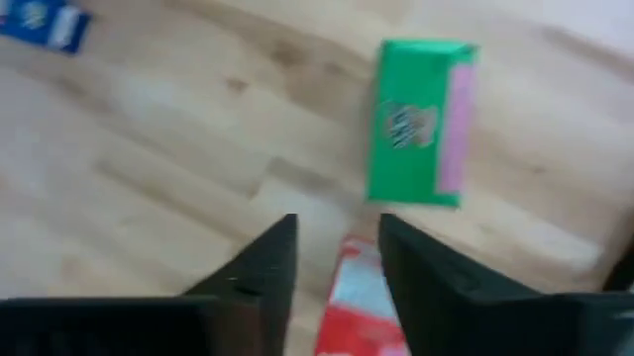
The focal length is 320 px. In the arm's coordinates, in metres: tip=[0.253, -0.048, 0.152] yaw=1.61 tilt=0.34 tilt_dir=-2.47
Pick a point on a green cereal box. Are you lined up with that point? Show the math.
Green cereal box: pixel (426, 67)
Going straight down, the gripper lands at: (367, 180)
Error right in the picture ≈ 0.037 m
Error up in the picture ≈ 0.076 m
Picture right, in the arm's axes = (cos(yaw), sin(yaw)) = (cos(1.61), sin(1.61)) = (-0.039, 0.999)
Picture up, in the arm's axes = (-sin(yaw), cos(yaw)) = (-0.999, -0.039)
Move = error right × picture right + error up × picture up = 0.037 × (-0.039, 0.999) + 0.076 × (-0.999, -0.039) = (-0.077, 0.034) m
Target = tip + move = (0.253, -0.048) + (-0.077, 0.034) = (0.176, -0.014) m
Distance to move = √((-0.077)² + 0.034²) = 0.084 m
Lined up (within 0.02 m)? 0.084 ≥ 0.02, so no
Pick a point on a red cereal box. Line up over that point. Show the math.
Red cereal box: pixel (360, 332)
Going straight down, the gripper lands at: (367, 180)
Error right in the picture ≈ 0.003 m
Error up in the picture ≈ -0.063 m
Picture right, in the arm's axes = (cos(yaw), sin(yaw)) = (cos(1.61), sin(1.61)) = (-0.039, 0.999)
Picture up, in the arm's axes = (-sin(yaw), cos(yaw)) = (-0.999, -0.039)
Move = error right × picture right + error up × picture up = 0.003 × (-0.039, 0.999) + (-0.063) × (-0.999, -0.039) = (0.063, 0.005) m
Target = tip + move = (0.253, -0.048) + (0.063, 0.005) = (0.316, -0.043) m
Distance to move = √(0.063² + 0.005²) = 0.063 m
Lined up before the move (within 0.02 m)? 0.063 ≥ 0.02, so no
